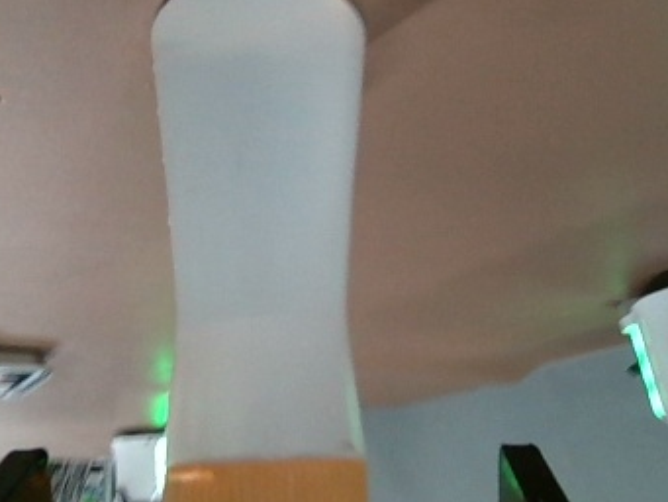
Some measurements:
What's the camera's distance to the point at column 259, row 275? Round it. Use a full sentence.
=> The range from the camera to the point at column 259, row 275 is 21 cm.
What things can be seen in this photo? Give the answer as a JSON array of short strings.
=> ["long pale panel with a rounded end", "orange-brown block", "pinkish-brown surface", "pale blue-grey surface", "white parts with green glowing strips", "black parts at the bottom edge"]
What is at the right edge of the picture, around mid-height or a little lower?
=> It is a white object with a bright green glowing strip along its side.
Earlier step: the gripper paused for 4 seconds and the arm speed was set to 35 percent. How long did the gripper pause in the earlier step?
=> 4 seconds
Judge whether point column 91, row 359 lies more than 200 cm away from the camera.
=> No
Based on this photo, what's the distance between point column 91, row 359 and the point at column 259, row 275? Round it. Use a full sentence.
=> distance from point column 91, row 359 to the point at column 259, row 275 is roughly 62 cm
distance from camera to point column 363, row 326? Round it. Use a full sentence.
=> The estimated depth of point column 363, row 326 from the camera is 69 cm.
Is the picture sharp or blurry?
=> The picture is rather blurry and grainy, with little fine detail.
